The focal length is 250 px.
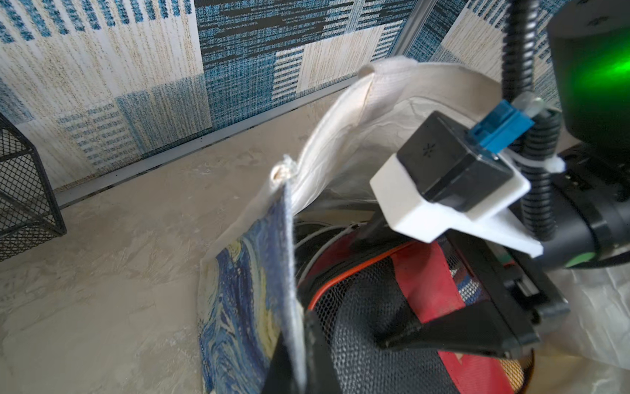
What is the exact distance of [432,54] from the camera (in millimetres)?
664

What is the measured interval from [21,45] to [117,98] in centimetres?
9.9

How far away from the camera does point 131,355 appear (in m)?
0.286

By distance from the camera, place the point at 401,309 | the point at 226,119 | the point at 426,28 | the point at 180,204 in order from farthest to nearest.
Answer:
the point at 426,28 → the point at 226,119 → the point at 180,204 → the point at 401,309

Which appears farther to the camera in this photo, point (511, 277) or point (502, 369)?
point (502, 369)

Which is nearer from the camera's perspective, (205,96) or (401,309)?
(401,309)

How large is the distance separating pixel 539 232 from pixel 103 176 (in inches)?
20.01

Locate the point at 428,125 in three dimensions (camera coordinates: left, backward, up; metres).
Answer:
(-0.049, -0.109, 0.030)

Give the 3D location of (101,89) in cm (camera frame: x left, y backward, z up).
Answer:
(27.1, -29.3, 12.8)

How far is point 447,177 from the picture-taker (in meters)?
0.097

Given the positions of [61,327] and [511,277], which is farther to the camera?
[61,327]

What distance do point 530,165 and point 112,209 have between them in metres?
0.455

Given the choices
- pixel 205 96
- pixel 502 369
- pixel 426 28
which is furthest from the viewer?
pixel 426 28

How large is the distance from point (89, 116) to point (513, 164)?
0.439 meters

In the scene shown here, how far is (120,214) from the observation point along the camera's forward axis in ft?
1.137

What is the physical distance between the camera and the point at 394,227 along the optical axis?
0.370ft

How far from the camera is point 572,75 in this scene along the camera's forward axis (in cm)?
12.7

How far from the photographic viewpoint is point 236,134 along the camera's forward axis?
47.6cm

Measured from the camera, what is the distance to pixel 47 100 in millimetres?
264

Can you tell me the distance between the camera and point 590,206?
5.70 inches

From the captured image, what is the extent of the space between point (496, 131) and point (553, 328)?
0.371ft

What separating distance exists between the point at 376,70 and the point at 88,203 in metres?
0.425

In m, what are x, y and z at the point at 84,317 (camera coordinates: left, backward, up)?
(0.275, -0.288, -0.134)
